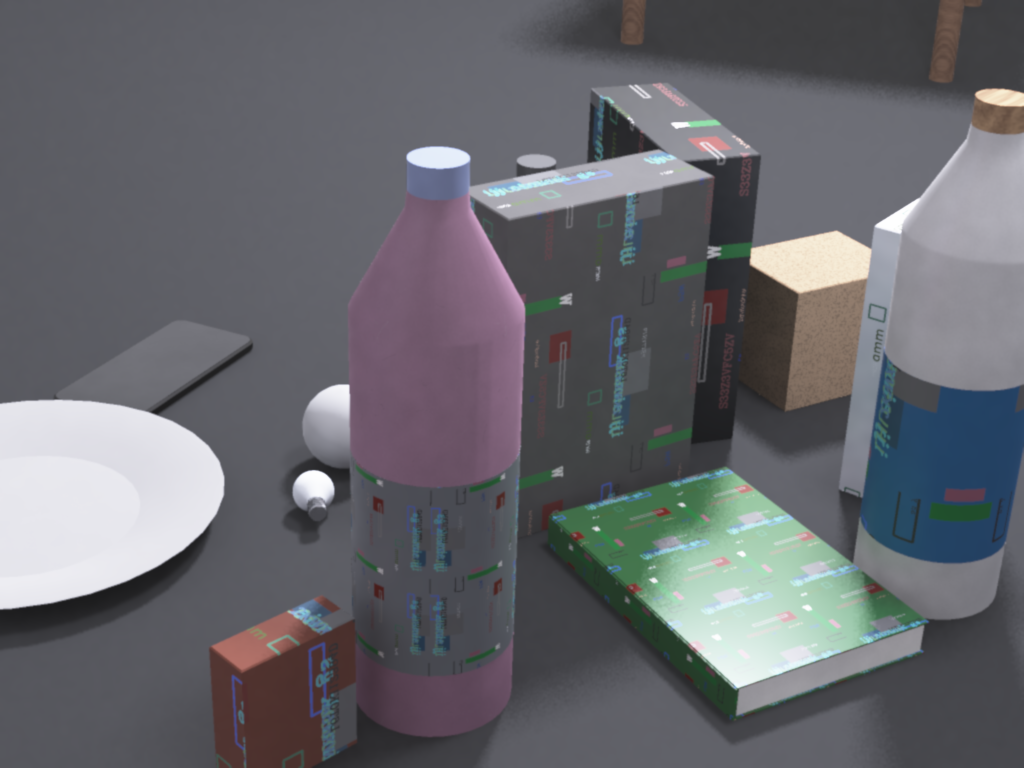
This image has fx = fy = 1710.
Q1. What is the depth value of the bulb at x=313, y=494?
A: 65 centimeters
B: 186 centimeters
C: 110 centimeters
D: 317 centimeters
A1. C

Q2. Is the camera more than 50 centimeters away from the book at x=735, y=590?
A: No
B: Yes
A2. B

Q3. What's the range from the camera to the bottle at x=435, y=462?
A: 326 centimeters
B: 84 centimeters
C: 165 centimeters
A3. B

